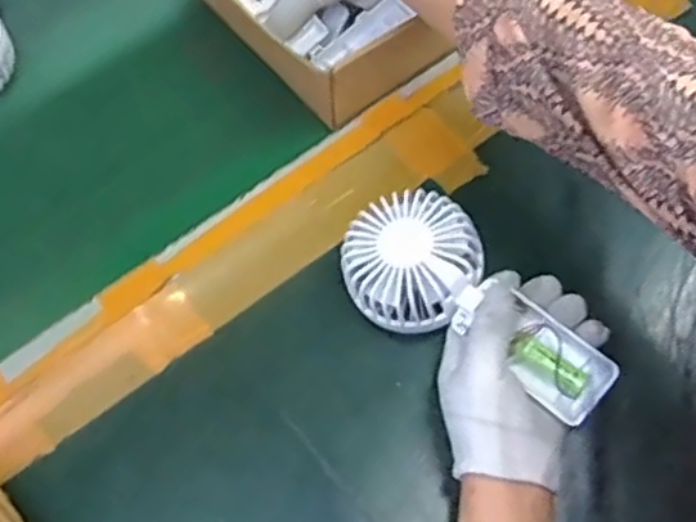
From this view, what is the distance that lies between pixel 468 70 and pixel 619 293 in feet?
0.619

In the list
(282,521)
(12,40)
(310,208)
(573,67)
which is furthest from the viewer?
(12,40)

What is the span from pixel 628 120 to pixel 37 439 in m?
0.385

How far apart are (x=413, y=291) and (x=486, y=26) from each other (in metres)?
0.161

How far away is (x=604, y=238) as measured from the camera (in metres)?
0.546

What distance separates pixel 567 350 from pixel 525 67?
0.165 meters

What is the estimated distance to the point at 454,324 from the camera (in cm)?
47.8

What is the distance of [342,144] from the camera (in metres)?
0.569

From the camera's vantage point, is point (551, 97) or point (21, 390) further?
point (21, 390)

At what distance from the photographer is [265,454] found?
1.572 ft

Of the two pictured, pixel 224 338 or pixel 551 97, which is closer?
pixel 551 97

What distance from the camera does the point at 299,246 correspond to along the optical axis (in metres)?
0.530

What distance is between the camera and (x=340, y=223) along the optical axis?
539 mm

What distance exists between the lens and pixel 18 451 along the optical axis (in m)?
0.477

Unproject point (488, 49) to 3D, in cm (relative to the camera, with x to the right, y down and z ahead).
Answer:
(8.2, -12.3, 45.7)

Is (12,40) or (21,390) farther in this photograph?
(12,40)

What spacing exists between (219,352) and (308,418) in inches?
2.80

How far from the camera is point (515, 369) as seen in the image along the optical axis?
0.458 meters

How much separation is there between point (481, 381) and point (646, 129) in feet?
0.526

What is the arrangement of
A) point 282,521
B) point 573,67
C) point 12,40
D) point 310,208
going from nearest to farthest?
point 573,67 < point 282,521 < point 310,208 < point 12,40

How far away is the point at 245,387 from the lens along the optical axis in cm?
49.5

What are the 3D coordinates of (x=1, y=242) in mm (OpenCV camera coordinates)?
(-240, -13, 549)

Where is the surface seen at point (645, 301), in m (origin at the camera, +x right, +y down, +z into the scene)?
(0.202, 0.028, 0.532)
